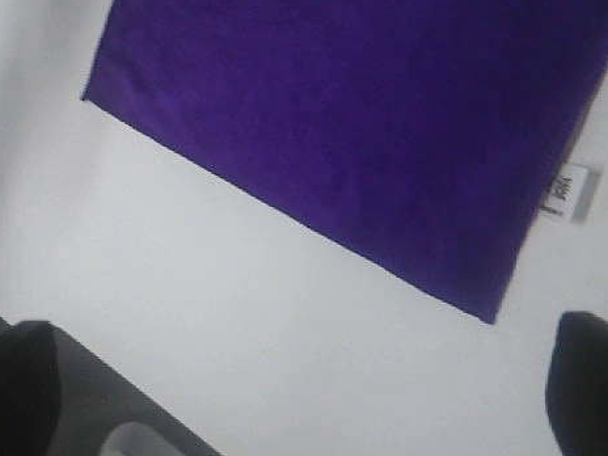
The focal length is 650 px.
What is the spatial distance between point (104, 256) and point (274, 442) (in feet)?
0.590

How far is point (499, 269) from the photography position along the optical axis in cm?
30.9

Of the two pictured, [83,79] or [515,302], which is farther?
[83,79]

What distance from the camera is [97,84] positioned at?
462mm

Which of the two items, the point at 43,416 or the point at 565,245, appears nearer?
the point at 43,416

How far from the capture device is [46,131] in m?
0.495

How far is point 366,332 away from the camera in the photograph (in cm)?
34.7

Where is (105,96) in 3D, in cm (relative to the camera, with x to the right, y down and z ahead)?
(-14.0, -9.3, 45.8)

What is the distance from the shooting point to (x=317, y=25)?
0.360 m

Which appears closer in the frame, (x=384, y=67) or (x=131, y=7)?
(x=384, y=67)

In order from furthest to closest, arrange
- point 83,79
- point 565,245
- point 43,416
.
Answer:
1. point 83,79
2. point 565,245
3. point 43,416

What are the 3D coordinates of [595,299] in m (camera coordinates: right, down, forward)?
(0.127, 0.031, 0.290)

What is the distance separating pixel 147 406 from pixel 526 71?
0.305 meters

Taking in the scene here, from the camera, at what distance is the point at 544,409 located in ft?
0.989

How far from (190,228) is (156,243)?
0.031m

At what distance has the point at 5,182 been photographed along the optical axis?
0.525 m

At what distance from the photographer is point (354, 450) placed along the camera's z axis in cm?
35.0

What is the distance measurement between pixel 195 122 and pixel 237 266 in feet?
0.313

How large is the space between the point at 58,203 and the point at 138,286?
10.4 cm

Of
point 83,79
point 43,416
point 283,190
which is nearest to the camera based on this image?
point 43,416

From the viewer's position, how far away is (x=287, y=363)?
0.373 metres

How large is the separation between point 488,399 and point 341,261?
0.325 feet

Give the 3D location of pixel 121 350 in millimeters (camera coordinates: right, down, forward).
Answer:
(-123, 82, 447)
